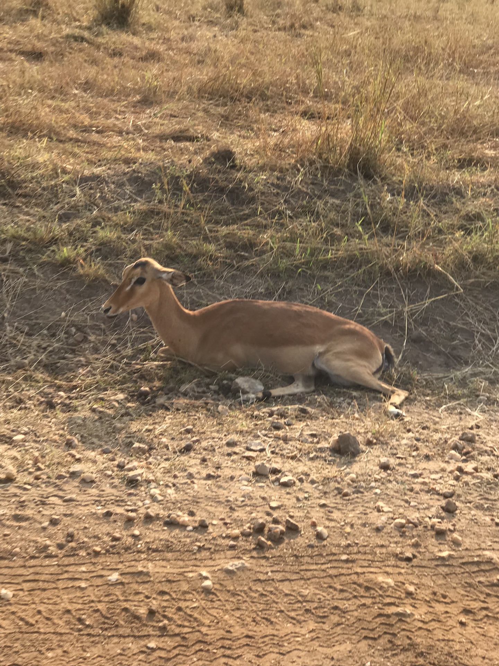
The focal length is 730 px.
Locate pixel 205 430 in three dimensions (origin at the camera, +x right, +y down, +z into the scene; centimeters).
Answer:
(-26, 58, 430)

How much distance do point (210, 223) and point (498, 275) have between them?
256cm

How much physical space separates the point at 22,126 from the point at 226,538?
236 inches

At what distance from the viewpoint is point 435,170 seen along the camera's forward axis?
7.62m

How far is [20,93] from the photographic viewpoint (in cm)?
859

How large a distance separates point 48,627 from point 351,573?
1281 mm

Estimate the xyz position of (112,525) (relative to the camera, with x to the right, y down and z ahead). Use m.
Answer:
(-0.64, 0.90, 3.38)

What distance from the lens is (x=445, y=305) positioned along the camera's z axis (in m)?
6.02

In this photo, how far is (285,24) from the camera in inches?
524

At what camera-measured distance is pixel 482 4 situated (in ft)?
56.8

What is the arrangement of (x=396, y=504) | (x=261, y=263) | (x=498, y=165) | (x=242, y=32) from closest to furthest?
(x=396, y=504) < (x=261, y=263) < (x=498, y=165) < (x=242, y=32)

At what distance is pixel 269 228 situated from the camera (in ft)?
21.6

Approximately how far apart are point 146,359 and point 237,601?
2584 millimetres

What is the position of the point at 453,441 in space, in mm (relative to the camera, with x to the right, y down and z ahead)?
(1196, 634, 4254)

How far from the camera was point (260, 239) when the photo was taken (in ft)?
20.9

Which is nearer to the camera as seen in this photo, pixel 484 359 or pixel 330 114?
pixel 484 359

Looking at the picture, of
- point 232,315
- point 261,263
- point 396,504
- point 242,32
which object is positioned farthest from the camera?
point 242,32

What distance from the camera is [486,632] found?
9.53ft

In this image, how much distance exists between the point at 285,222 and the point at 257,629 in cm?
434

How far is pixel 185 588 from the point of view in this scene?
305 centimetres

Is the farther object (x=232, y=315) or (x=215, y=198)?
(x=215, y=198)

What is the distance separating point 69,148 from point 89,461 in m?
4.59
